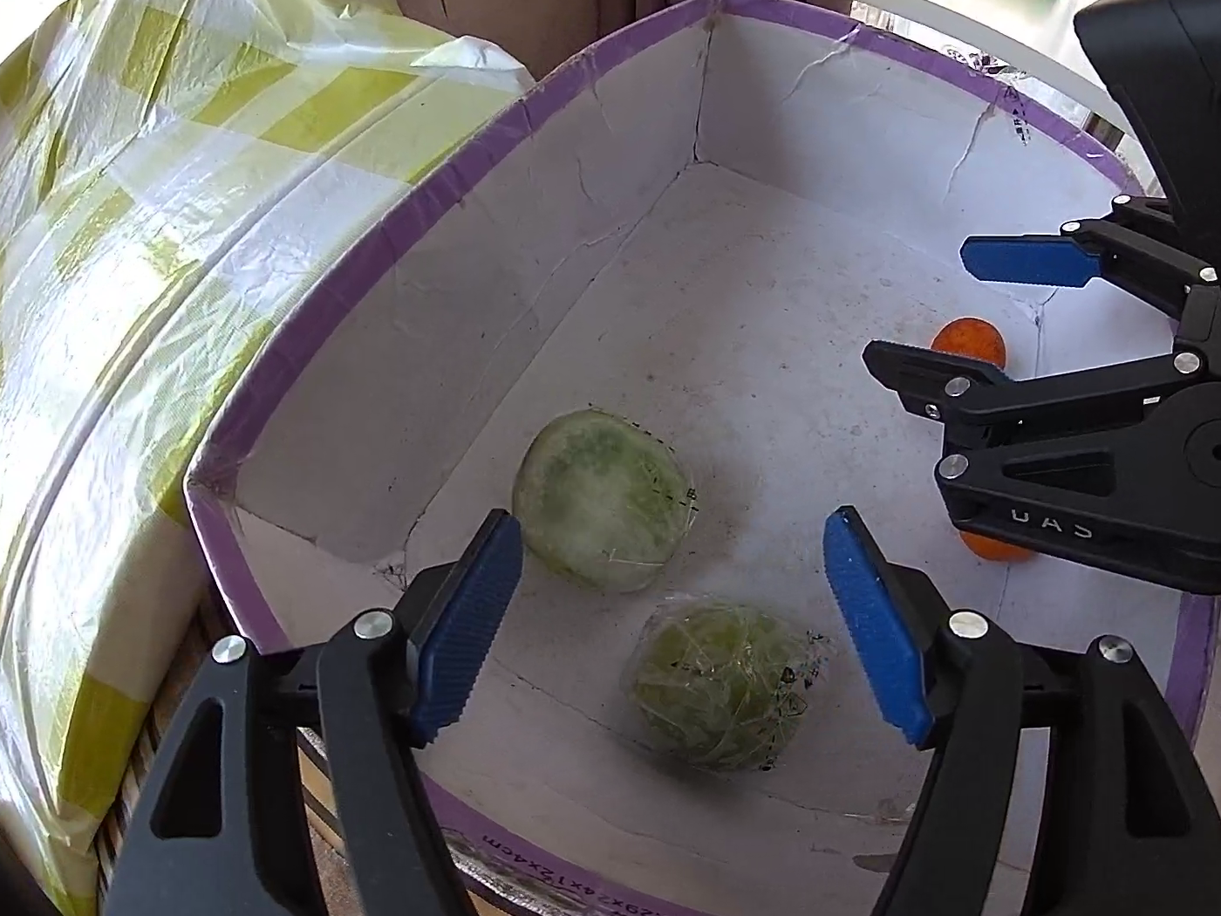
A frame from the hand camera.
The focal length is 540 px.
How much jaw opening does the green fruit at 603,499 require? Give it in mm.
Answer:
around 59 mm
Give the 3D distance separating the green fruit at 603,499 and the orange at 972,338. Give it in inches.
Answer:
around 6.0 in
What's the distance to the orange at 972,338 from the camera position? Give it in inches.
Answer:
around 7.4 in
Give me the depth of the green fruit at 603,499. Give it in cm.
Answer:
around 17.3 cm
